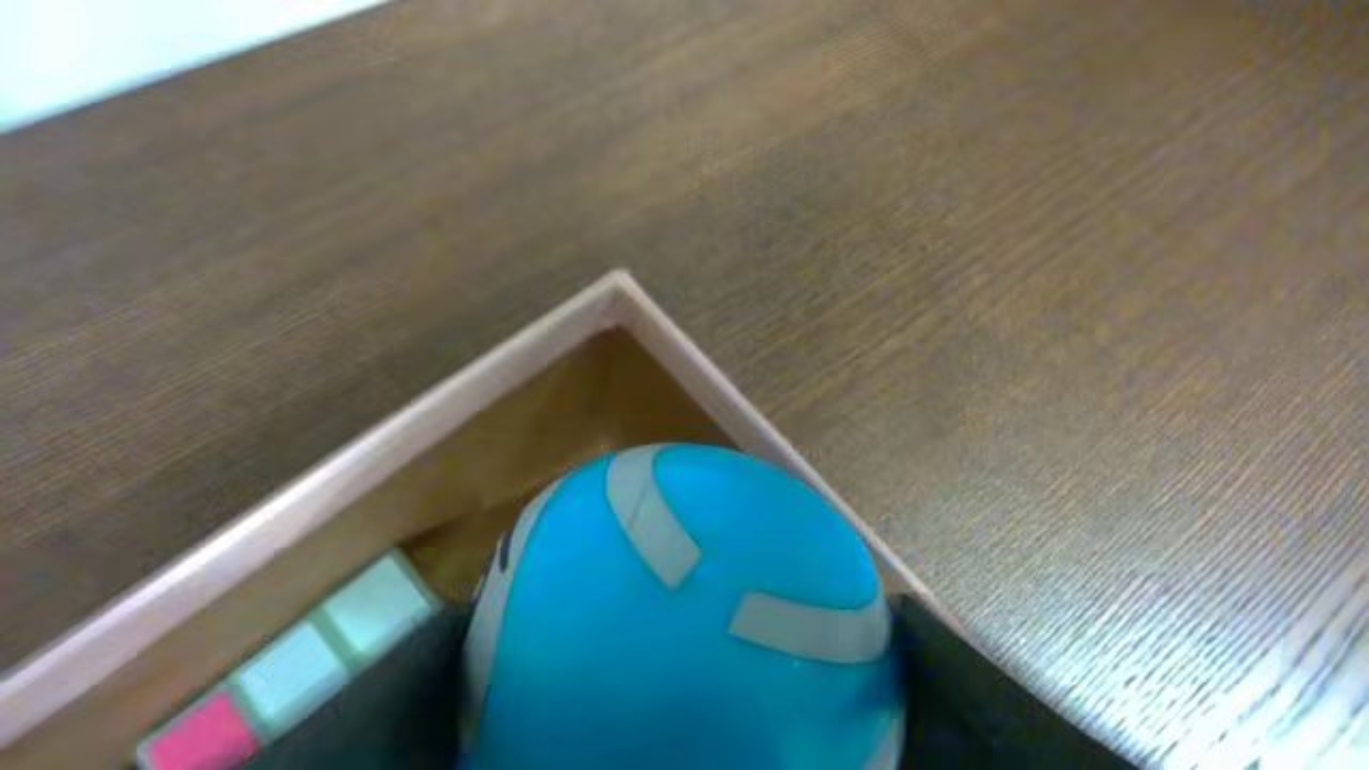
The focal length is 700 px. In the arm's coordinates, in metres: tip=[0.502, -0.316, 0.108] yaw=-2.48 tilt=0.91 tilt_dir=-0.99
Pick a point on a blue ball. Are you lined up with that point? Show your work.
Blue ball: at (677, 638)
Going straight down, the gripper lands at: (679, 631)
Offset right in the picture ≈ -0.002 m
Offset up in the picture ≈ -0.002 m
Picture right, in the arm's axes = (cos(yaw), sin(yaw)) = (cos(-2.48), sin(-2.48)) = (-0.789, -0.614)
Picture up, in the arm's axes = (-sin(yaw), cos(yaw)) = (0.614, -0.789)
Move = offset right * picture right + offset up * picture up = -0.002 * (-0.789, -0.614) + (-0.002) * (0.614, -0.789) = (0.000, 0.003) m
Goal = tip + move = (0.502, -0.316) + (0.000, 0.003) = (0.502, -0.313) m
Length of the move = sqrt(0.000^2 + 0.003^2) = 0.003 m
Lined up (within 0.02 m)? 0.003 < 0.02, so yes
